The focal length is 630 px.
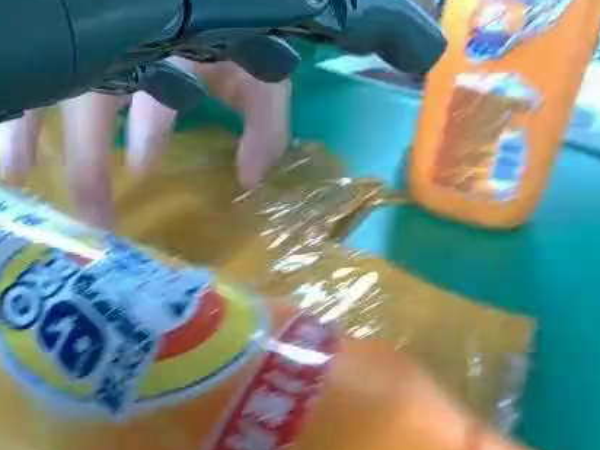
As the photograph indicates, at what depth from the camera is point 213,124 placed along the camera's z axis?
477 millimetres

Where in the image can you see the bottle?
(131, 360)

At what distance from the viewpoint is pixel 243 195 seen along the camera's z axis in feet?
1.22

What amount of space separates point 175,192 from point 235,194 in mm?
35

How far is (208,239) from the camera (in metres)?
0.32

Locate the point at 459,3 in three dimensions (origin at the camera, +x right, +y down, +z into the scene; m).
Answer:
(0.087, -0.122, 0.345)

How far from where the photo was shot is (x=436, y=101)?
0.37 m

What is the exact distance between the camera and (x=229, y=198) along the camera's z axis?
363 mm

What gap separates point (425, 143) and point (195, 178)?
0.14 m

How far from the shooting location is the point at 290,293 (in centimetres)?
28.3

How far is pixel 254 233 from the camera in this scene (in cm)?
32.9

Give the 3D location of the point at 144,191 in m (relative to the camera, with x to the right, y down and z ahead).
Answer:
(-0.090, -0.019, 0.359)

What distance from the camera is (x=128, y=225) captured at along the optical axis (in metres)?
0.32
